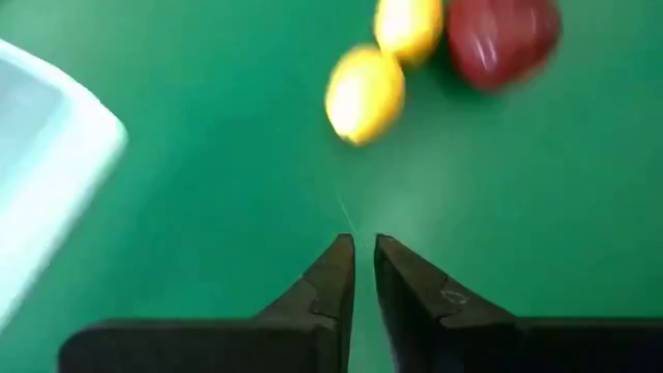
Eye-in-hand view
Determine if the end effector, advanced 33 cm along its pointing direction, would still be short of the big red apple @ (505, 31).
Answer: nope
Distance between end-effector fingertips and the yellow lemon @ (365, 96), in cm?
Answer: The fingertips are 14.7 cm from the yellow lemon @ (365, 96).
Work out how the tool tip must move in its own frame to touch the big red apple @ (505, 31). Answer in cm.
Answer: The TCP reaches the big red apple @ (505, 31) after a tool-frame translation of 10.8 cm to the right, 8.0 cm up and 15.9 cm forward.
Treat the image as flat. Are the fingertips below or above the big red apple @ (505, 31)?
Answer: In the image, the fingertips are below the big red apple @ (505, 31).
